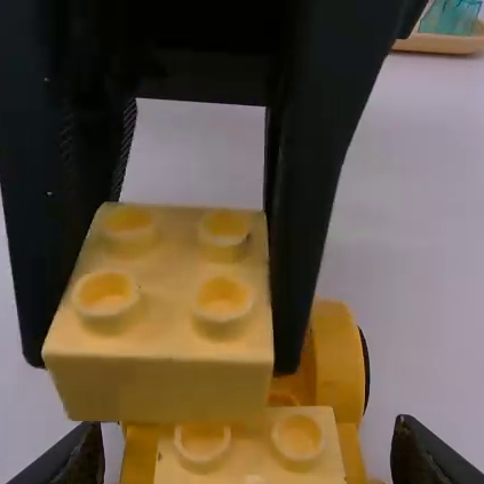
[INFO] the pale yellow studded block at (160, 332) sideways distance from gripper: Left: 1.3 centimetres
